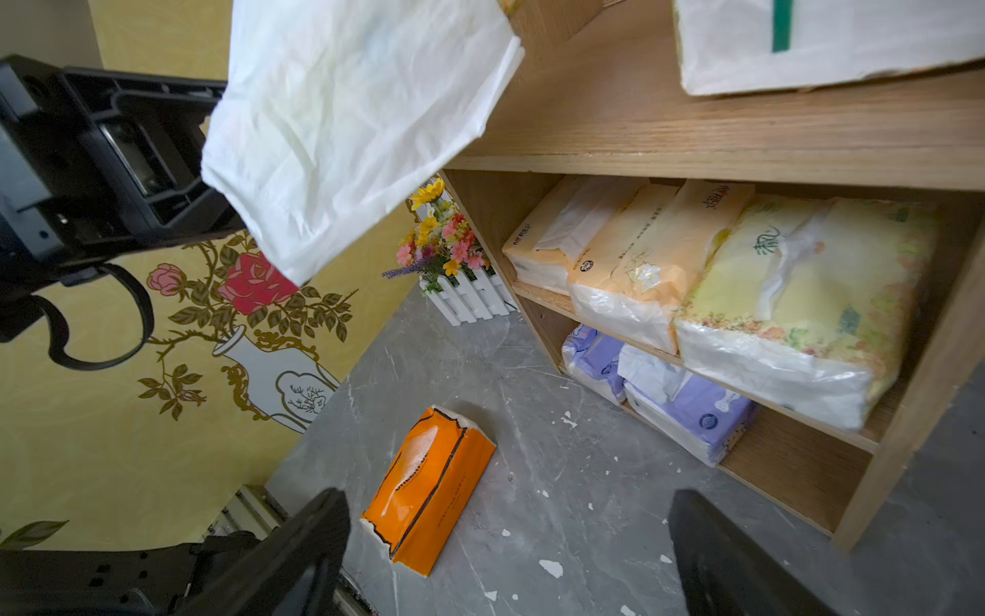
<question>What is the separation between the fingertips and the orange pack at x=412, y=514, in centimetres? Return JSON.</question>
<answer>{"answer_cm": 33.5}</answer>
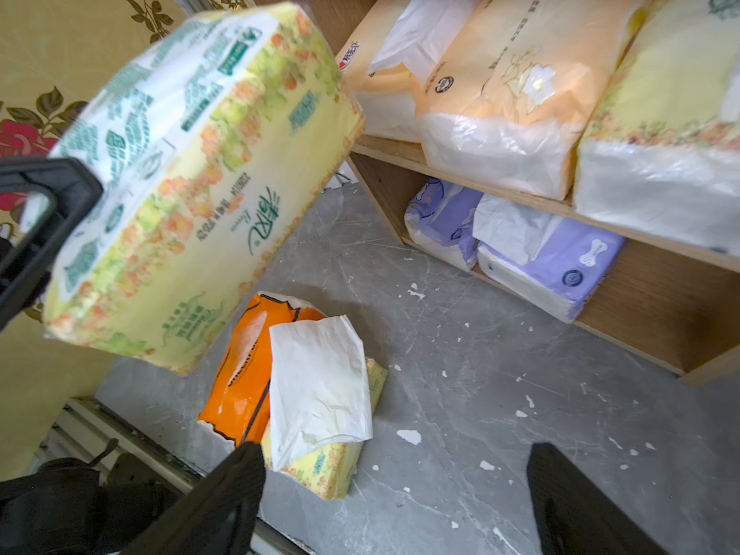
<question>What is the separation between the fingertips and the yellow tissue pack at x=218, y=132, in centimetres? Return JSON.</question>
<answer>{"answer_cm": 11.2}</answer>
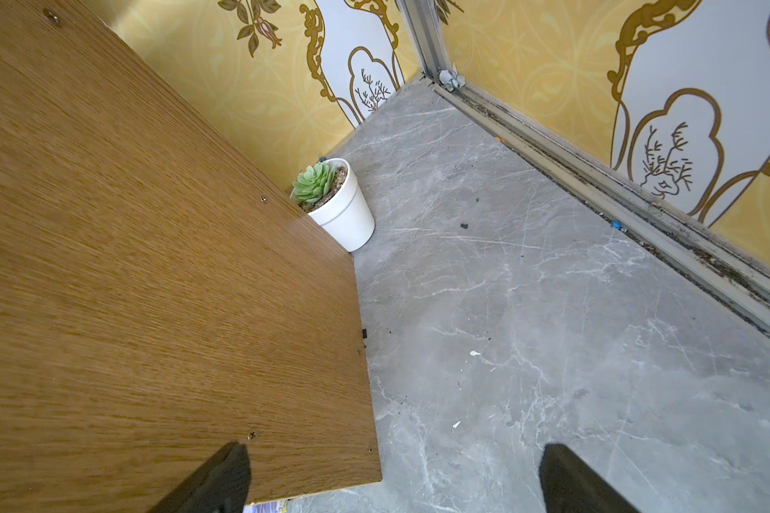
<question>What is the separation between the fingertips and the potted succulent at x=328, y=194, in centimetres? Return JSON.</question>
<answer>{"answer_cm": 34.5}</answer>
